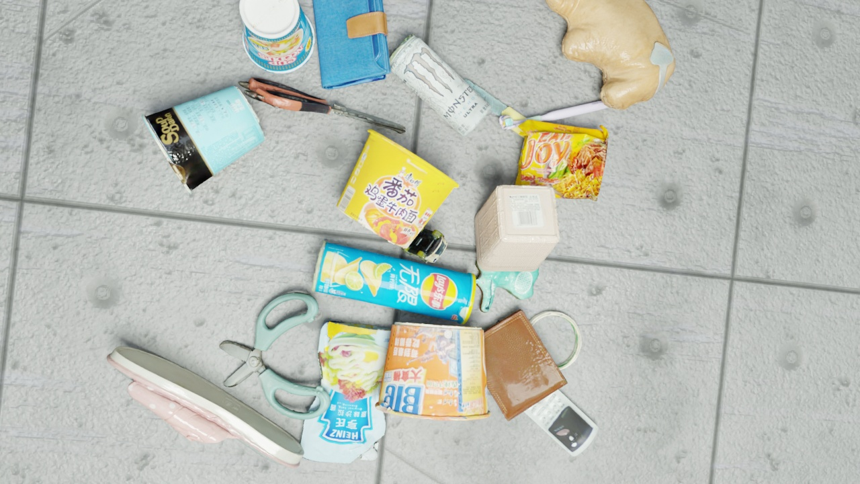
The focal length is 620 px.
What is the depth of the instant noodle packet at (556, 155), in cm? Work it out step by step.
Edges: (519, 157), (605, 164)
Actual size ~ 12.0 cm
Size in pixels = sqrt((605 - 519)**2 + (164 - 157)**2) = 86 px
Depth = focal length * actual size / size in pixels = 620 * 12.0 / 86 = 86.5 cm
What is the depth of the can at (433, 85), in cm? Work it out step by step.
Edges: (396, 47), (479, 123)
Actual size ~ 15.2 cm
Size in pixels = sqrt((479 - 396)**2 + (123 - 47)**2) = 113 px
Depth = focal length * actual size / size in pixels = 620 * 15.2 / 113 = 83.4 cm
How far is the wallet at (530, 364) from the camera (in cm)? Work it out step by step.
Edges: (490, 327), (538, 402)
Actual size ~ 12.3 cm
Size in pixels = sqrt((538 - 490)**2 + (402 - 327)**2) = 89 px
Depth = focal length * actual size / size in pixels = 620 * 12.3 / 89 = 85.7 cm
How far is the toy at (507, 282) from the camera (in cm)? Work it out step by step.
Edges: (476, 279), (537, 279)
Actual size ~ 8.5 cm
Size in pixels = 537 - 476 = 61 px
Depth = focal length * actual size / size in pixels = 620 * 8.5 / 61 = 86.4 cm
